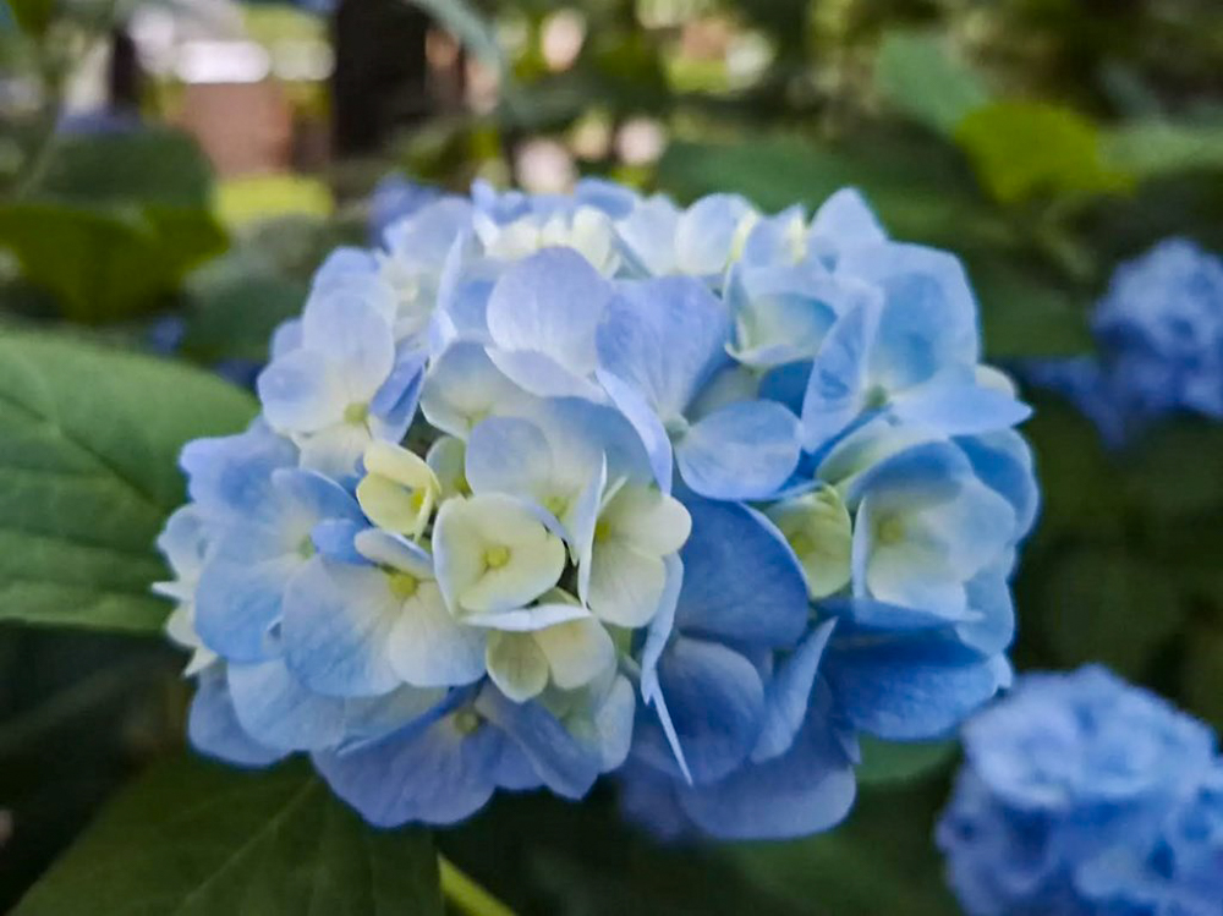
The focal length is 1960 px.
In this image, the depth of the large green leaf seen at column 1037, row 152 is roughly 701 millimetres.
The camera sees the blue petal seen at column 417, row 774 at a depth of 345 millimetres.
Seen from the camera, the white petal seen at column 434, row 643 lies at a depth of 328 millimetres.
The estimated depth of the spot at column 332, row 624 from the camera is 330 millimetres.
